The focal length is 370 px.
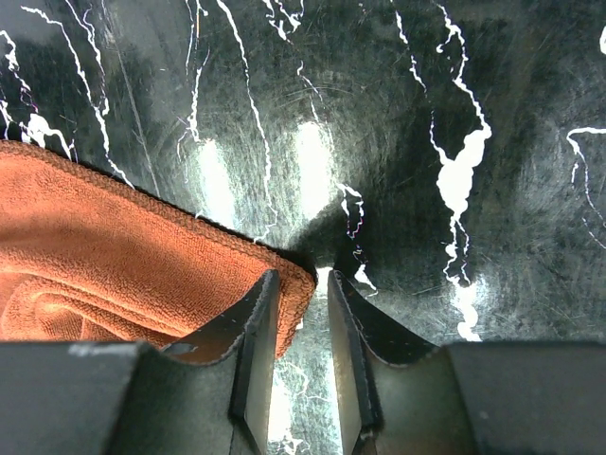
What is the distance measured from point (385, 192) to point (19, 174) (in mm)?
188

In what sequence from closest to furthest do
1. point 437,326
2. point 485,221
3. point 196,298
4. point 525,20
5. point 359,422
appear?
1. point 359,422
2. point 525,20
3. point 485,221
4. point 437,326
5. point 196,298

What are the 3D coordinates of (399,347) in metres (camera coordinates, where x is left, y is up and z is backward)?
(-0.019, -0.023, -0.075)

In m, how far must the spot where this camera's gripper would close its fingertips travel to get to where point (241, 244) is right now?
0.032

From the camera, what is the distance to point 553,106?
103 millimetres

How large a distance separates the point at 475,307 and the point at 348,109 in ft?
0.277

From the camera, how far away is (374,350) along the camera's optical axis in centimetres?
7.2

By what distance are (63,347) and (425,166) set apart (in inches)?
4.39

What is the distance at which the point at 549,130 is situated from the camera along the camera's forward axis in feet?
0.346

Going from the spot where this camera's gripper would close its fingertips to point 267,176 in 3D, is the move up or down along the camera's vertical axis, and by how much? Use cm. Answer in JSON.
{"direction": "up", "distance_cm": 4.1}

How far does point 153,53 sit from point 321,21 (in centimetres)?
6.8

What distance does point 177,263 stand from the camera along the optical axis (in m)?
0.175

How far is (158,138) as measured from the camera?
155mm

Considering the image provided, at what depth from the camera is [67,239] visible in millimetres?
188

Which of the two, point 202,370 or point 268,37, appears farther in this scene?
point 268,37

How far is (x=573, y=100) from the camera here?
0.331 ft

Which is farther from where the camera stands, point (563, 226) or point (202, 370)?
point (563, 226)

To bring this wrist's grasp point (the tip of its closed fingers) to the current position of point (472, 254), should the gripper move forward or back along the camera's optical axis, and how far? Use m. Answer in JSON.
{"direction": "back", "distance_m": 0.021}

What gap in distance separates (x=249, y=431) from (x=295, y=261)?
86mm

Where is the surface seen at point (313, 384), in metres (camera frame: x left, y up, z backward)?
(-0.003, -0.075, -0.181)

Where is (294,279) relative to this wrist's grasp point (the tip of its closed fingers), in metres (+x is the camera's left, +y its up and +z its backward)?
(0.004, 0.000, -0.005)

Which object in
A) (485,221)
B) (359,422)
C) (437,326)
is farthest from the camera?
(437,326)

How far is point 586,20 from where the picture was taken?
0.307 ft

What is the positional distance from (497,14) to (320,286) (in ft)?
0.360

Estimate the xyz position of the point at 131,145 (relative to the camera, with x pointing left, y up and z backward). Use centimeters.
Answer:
(7.7, 3.8, -16.2)

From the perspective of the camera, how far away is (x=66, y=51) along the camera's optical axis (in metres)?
0.154

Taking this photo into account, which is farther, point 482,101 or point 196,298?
point 196,298
